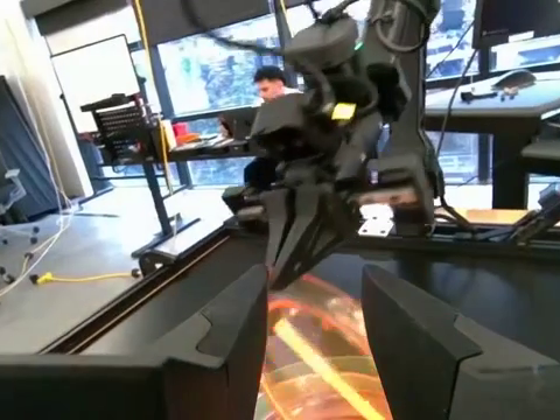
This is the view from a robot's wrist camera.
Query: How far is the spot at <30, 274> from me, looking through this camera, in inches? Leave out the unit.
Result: 117.2
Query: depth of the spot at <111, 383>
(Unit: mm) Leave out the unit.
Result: 35
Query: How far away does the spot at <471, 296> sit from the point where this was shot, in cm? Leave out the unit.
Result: 46.1
